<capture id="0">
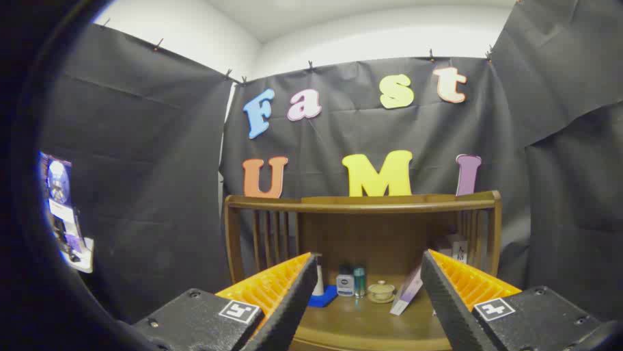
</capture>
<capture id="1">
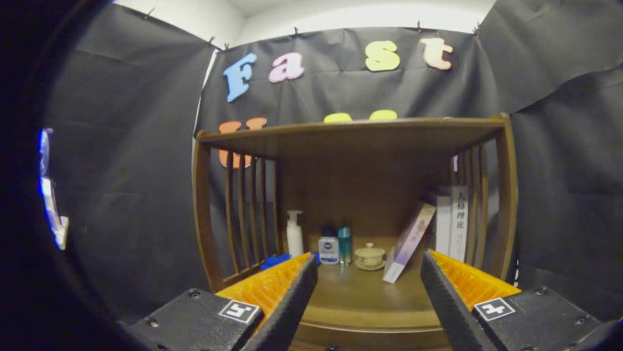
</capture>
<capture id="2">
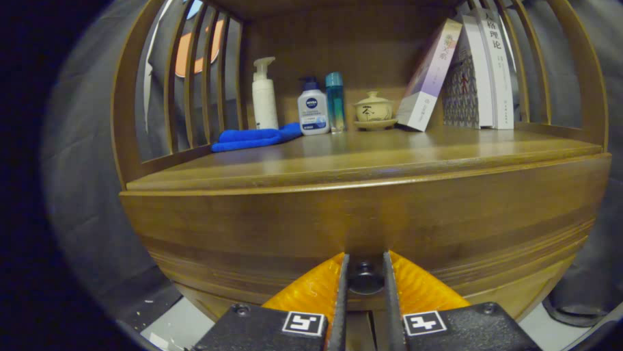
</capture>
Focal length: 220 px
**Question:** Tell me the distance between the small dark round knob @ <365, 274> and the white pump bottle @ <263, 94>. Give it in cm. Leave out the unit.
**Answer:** 41

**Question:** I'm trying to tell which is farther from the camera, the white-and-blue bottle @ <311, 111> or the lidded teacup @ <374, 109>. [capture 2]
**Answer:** white-and-blue bottle

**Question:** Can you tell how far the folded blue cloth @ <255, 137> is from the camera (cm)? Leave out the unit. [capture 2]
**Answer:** 36

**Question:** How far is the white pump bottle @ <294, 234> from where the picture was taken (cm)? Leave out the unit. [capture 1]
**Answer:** 62

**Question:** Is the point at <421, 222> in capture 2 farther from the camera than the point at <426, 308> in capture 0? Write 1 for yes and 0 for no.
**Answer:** 0

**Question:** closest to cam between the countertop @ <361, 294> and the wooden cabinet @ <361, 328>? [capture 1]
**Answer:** wooden cabinet

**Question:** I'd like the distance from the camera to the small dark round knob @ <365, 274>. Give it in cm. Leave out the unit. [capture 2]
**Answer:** 12

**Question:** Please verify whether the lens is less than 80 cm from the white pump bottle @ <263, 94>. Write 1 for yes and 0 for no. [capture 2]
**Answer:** 1

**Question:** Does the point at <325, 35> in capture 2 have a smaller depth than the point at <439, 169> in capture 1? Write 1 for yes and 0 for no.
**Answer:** 1

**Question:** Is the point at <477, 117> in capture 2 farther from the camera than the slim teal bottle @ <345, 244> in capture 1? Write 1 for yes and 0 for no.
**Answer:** 0

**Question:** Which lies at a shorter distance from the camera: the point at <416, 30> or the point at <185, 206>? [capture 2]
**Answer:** point at <185, 206>

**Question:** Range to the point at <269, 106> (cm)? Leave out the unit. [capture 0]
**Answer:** 145

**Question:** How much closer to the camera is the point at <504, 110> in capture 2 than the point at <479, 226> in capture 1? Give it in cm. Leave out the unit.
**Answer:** 11

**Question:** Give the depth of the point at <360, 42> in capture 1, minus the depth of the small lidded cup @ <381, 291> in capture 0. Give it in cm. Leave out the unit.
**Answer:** 55

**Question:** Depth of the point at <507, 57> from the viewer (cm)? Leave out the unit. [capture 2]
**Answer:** 21

